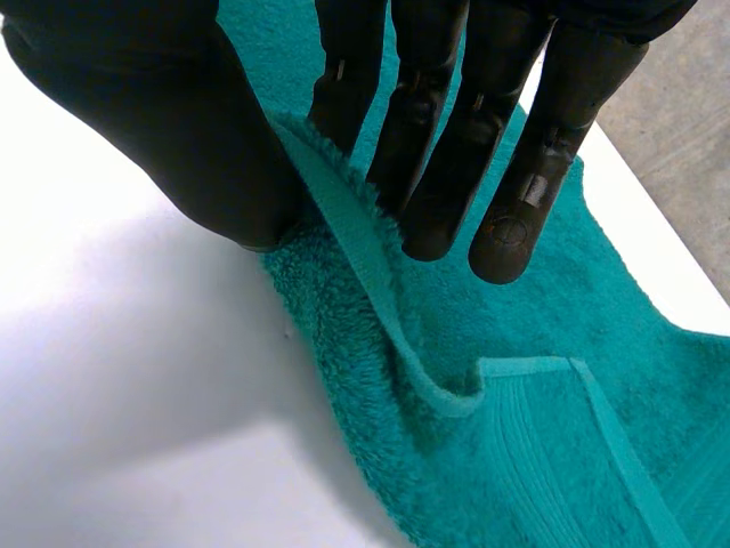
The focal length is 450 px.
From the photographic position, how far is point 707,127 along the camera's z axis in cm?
56.5

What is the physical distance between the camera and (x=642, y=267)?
42.8cm

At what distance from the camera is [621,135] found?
0.641m

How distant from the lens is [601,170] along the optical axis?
21.01 inches

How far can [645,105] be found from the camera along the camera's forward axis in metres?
0.617

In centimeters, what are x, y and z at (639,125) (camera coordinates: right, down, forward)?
(38.9, -20.3, 62.3)

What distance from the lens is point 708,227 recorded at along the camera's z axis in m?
0.568

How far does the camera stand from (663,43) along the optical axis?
598 mm

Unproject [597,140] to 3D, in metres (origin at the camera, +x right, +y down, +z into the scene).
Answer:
(0.317, -0.174, 0.599)

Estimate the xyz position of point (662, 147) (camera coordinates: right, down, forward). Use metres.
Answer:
(0.409, -0.166, 0.604)

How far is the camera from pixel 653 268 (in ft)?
1.470

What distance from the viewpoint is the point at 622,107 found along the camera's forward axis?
0.638 meters
